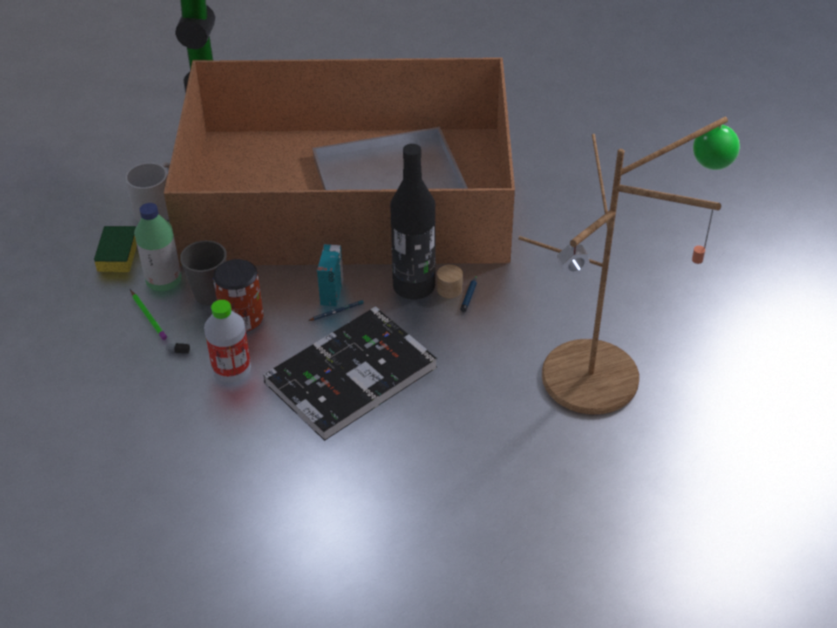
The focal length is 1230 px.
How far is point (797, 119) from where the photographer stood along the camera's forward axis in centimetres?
251.5

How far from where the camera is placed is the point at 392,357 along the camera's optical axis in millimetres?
2030

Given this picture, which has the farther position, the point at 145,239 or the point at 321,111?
the point at 321,111

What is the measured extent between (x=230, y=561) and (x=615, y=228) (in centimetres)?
96.2

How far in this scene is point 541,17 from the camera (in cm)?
279.4

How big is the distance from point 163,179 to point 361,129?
0.44 meters

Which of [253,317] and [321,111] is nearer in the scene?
[253,317]

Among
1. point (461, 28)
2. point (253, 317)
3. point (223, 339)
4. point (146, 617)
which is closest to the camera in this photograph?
point (146, 617)

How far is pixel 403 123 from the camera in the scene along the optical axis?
2.48 m

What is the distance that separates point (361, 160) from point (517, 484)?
82.8cm

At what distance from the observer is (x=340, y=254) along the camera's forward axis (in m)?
2.13

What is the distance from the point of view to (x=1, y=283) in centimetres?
219.5

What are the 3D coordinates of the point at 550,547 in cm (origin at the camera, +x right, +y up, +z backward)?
(19.3, -34.0, -179.3)

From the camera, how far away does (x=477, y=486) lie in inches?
73.68

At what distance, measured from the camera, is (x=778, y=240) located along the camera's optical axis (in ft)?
7.40

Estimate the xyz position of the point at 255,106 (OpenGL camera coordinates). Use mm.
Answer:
(-326, 413, -2454)

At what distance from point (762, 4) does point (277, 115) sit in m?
1.17
